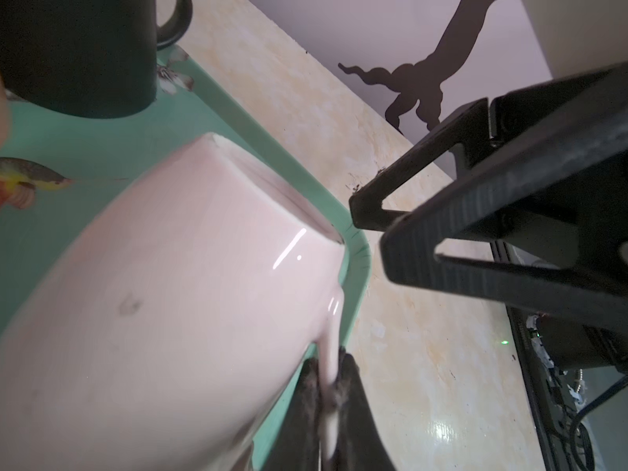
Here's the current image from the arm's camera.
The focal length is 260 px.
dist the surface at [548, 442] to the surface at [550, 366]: 85 mm
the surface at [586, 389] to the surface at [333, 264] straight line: 450 mm
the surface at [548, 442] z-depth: 282 mm
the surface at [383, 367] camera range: 215 mm
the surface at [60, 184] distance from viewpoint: 149 mm
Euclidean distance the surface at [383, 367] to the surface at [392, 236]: 169 mm
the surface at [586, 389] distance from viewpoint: 324 mm
